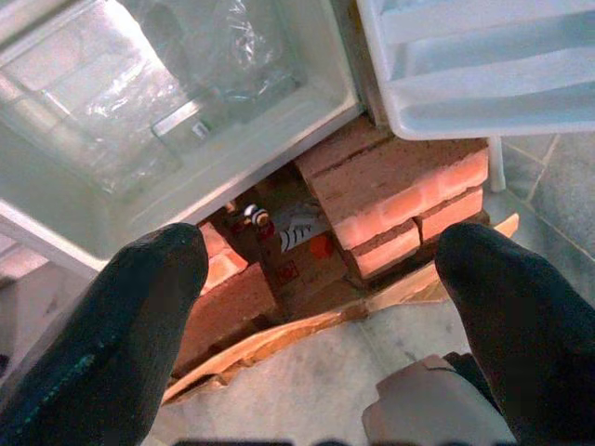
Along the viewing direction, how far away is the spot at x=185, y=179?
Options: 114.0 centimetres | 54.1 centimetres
54.1 centimetres
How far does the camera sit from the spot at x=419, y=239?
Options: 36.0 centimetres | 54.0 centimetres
54.0 centimetres
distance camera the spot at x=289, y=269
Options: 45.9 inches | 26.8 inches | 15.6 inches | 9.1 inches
26.8 inches
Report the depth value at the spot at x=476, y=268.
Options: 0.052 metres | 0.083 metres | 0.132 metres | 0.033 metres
0.083 metres
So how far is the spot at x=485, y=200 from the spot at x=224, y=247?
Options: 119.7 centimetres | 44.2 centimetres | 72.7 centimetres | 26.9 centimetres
44.2 centimetres
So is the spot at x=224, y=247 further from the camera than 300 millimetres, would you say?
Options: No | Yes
Yes
